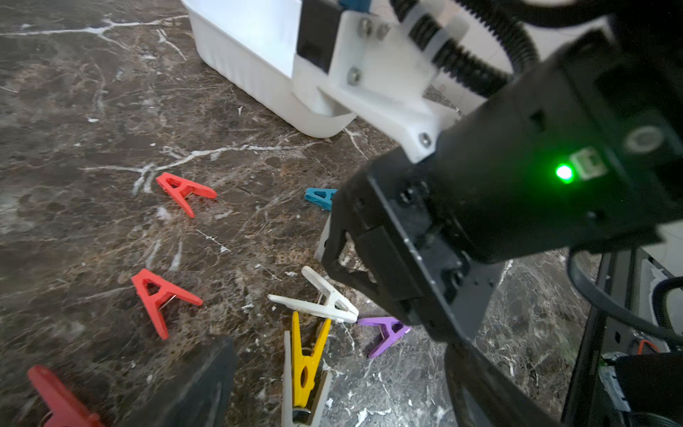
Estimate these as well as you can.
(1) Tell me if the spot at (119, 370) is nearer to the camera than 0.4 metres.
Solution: yep
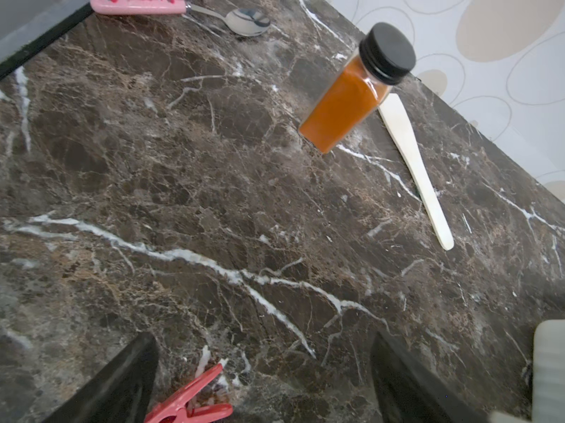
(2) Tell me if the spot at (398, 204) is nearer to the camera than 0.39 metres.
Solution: yep
